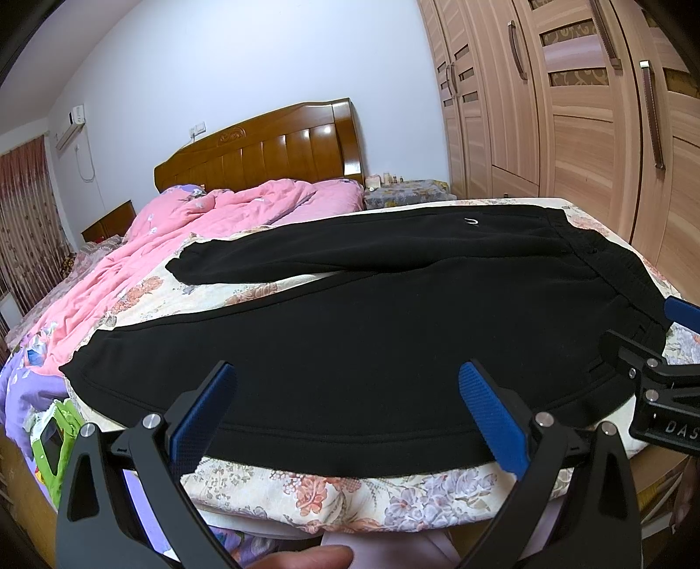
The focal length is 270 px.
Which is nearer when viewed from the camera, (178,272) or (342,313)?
(342,313)

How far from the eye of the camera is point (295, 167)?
1.629 metres

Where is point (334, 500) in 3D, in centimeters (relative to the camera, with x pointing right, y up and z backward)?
(-1.0, -14.0, -14.1)

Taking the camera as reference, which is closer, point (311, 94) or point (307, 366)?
point (307, 366)

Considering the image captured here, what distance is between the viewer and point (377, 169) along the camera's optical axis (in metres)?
1.748

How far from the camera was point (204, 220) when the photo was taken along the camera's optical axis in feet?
3.620

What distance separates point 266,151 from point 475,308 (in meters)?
1.798

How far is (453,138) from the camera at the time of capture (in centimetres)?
137.5

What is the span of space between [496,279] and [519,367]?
0.452 feet

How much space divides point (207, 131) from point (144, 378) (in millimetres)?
2125

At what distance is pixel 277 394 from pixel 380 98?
1862 mm

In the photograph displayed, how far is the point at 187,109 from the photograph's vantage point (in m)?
1.532

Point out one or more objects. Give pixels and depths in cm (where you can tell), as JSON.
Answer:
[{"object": "pink quilt", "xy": [206, 228], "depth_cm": 97.9}, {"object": "wooden headboard", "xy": [263, 153], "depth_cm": 162.0}, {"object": "green toy", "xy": [53, 442]}]

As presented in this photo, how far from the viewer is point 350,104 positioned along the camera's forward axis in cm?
146.3

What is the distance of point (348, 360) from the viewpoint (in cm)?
24.7

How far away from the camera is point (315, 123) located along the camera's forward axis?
4.987 ft

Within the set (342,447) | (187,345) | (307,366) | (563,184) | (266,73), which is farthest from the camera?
(266,73)

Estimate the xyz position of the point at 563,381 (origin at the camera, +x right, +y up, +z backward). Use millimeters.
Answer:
(182, -78, -167)
